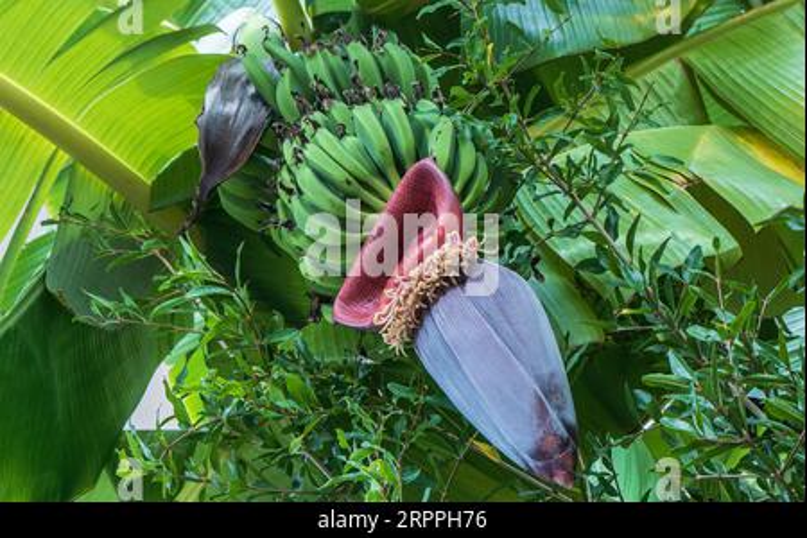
### How much is the width of the bunch of green banana at (354, 140)?
29 cm

### What's the actual width across the dark purple bud at (504, 370)?
14 cm

### I'd like to know the width of the green banana at (375, 142).
3 cm

